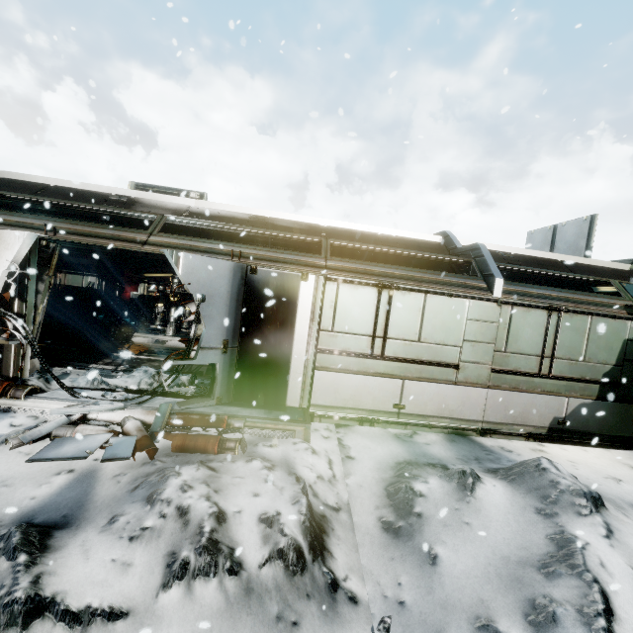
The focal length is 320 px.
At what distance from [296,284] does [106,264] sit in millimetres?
12078

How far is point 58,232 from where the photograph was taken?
19.9ft

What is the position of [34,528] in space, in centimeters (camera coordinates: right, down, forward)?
(-252, 190, 283)

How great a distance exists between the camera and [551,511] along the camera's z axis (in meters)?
3.95

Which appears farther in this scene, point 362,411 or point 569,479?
point 362,411

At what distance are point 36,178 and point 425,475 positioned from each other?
11.5 meters

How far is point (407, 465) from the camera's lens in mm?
5027

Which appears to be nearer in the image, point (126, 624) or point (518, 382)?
point (126, 624)

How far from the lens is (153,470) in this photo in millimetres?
3979

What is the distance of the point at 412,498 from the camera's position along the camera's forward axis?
4.26m

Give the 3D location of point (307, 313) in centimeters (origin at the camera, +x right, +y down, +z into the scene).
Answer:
(-19, -7, 628)

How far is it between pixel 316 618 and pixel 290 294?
4.65m

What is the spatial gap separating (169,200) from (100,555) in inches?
327

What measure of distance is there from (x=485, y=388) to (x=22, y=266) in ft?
30.2

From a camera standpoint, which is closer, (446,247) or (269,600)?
(269,600)

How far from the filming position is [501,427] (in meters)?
6.62

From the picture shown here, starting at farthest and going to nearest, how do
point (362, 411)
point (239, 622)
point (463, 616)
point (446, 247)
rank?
point (446, 247), point (362, 411), point (463, 616), point (239, 622)

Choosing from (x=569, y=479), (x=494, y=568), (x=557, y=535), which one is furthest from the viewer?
(x=569, y=479)

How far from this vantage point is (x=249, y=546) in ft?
9.92

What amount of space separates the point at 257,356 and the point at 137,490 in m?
3.08

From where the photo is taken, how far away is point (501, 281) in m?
6.71

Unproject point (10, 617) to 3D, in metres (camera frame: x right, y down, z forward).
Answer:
(-2.16, 2.13, 2.23)

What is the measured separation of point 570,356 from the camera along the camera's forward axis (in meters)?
6.63
